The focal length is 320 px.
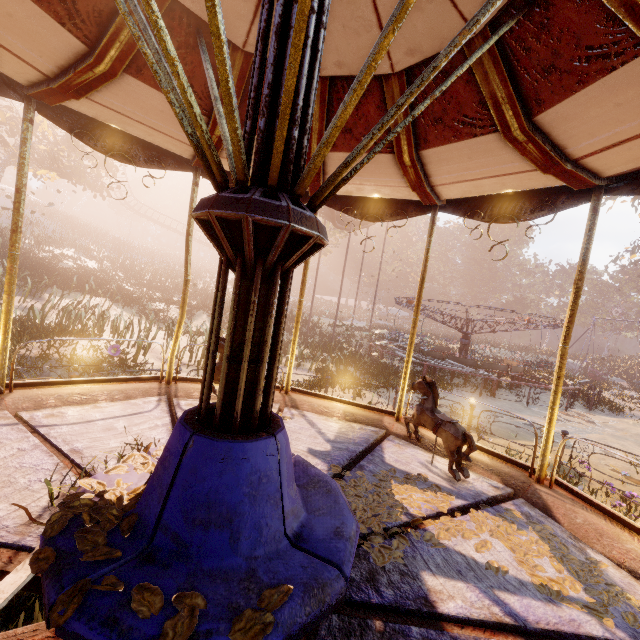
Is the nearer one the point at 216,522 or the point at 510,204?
the point at 216,522

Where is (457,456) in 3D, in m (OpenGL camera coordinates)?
(1.59, -1.58, -3.70)

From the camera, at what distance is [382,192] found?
4.65 metres

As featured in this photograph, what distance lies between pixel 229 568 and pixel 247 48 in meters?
3.85

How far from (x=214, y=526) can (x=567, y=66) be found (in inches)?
139

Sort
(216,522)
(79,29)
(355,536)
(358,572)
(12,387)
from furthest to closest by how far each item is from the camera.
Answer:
(12,387) > (79,29) > (358,572) > (355,536) > (216,522)

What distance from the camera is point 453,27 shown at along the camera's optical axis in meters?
2.38

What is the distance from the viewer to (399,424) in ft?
16.3

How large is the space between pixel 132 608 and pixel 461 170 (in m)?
4.28

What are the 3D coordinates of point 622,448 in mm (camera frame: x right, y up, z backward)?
(9416, -4000, -9961)

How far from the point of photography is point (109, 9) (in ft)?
8.05

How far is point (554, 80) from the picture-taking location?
90.9 inches

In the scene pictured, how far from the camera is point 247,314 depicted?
172 cm

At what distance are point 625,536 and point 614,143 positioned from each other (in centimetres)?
347

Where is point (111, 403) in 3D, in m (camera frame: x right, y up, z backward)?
(-2.72, -1.09, -4.18)

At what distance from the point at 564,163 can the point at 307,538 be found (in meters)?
3.73

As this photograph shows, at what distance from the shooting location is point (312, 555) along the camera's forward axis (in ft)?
5.20

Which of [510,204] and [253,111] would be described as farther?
[510,204]

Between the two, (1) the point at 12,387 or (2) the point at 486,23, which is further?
(1) the point at 12,387

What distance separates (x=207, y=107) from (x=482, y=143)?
9.14ft

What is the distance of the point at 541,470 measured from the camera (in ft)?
12.1

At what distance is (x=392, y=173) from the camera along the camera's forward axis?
3.95 m

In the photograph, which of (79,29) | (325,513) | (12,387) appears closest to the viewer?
(325,513)
